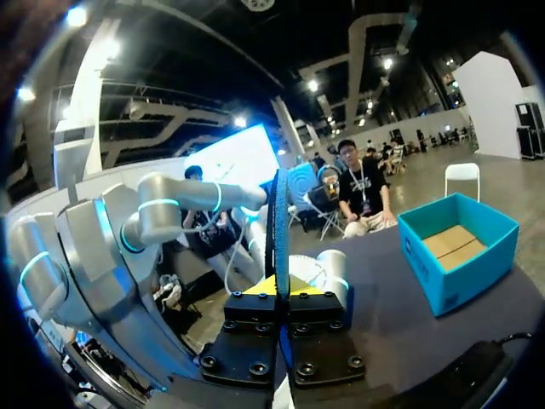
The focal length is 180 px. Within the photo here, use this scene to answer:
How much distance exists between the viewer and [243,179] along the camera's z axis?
1886 mm

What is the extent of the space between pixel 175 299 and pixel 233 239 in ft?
3.584

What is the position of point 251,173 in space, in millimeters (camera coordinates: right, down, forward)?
(-352, -389, 1884)

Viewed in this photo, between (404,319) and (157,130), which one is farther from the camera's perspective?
(157,130)

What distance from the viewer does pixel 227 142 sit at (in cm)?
179.0

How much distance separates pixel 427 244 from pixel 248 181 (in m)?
1.728

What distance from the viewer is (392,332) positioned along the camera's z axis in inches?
11.30

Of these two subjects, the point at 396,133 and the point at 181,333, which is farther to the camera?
the point at 396,133

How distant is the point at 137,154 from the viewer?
368.1cm

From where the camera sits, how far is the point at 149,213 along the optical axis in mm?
356

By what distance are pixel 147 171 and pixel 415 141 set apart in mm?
8283

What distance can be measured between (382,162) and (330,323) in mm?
6131

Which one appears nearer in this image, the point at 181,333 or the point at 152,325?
the point at 152,325

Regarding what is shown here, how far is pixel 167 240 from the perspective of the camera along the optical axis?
0.400 metres

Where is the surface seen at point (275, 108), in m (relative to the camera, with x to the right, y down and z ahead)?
(-0.336, -3.818, 6.031)

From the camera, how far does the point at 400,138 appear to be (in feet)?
18.365

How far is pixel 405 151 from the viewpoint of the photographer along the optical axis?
5625 millimetres

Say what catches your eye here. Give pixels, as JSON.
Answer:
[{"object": "insole", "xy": [278, 213]}]
